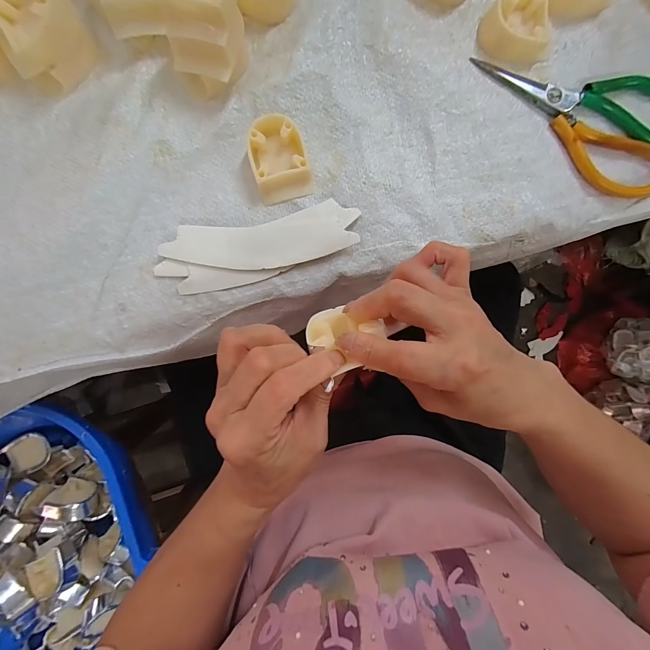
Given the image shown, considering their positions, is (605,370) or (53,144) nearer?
(53,144)

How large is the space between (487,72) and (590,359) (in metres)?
0.979

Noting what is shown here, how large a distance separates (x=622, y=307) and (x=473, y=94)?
98.4 centimetres

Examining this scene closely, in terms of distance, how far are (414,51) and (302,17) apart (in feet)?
0.326

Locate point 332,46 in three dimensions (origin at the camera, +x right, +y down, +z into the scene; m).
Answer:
(0.006, -0.236, 0.270)

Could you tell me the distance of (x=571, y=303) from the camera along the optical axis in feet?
3.300

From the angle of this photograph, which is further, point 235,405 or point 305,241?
point 305,241

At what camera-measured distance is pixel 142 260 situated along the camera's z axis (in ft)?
0.861

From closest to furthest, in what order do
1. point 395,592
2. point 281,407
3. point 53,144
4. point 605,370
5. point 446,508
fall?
point 281,407 < point 395,592 < point 446,508 < point 53,144 < point 605,370

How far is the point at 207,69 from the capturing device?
0.246 m

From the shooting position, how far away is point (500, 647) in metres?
0.154

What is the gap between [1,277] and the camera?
0.243 meters

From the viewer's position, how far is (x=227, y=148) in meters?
0.268

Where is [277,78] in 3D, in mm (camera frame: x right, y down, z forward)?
(-40, -206, 266)

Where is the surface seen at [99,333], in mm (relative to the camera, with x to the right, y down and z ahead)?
(-182, 7, 258)

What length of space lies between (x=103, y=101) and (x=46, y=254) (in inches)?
5.27

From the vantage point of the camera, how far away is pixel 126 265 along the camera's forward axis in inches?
10.21

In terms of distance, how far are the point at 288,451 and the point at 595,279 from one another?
3.831ft

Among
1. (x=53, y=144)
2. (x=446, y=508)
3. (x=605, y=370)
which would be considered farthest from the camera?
(x=605, y=370)

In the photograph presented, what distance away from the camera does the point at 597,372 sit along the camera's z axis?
939mm

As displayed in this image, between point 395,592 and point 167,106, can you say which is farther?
point 167,106

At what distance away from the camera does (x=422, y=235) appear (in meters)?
0.273

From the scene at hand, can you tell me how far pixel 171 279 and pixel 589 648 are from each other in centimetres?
33.5
